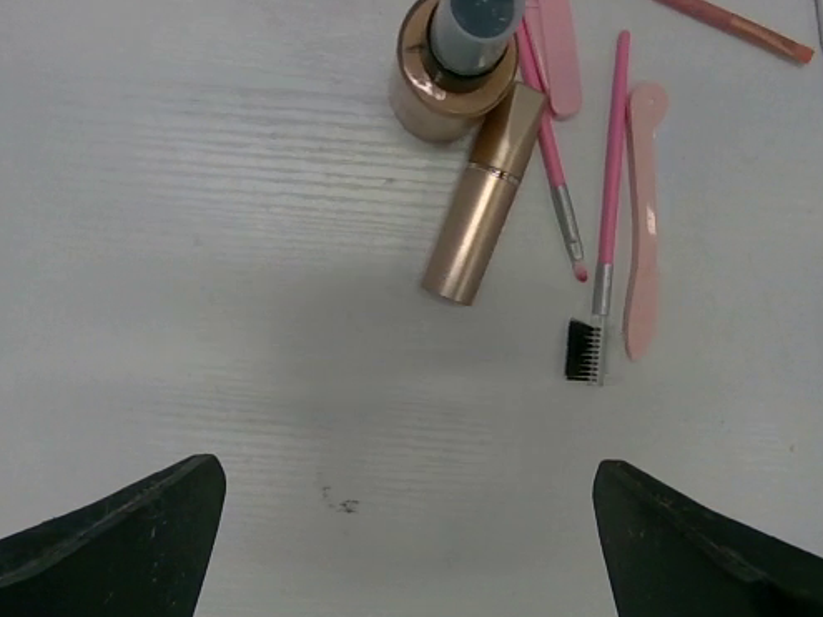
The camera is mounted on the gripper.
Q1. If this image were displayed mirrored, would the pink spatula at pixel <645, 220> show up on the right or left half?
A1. left

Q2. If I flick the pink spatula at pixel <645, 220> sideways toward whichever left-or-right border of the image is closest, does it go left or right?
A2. right

